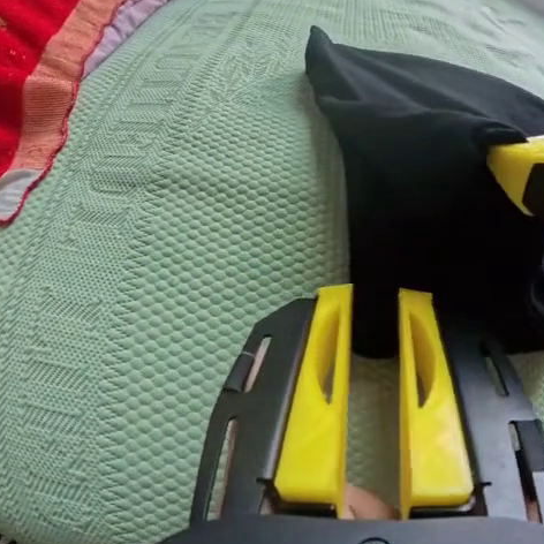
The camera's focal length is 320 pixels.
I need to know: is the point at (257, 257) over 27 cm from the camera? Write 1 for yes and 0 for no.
0
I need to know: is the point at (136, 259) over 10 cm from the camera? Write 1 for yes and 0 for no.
1
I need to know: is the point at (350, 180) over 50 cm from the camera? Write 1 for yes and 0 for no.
0
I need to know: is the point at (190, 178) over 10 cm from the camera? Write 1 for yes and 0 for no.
1
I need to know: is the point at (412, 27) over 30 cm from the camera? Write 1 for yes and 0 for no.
1
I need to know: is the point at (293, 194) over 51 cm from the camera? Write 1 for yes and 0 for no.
0
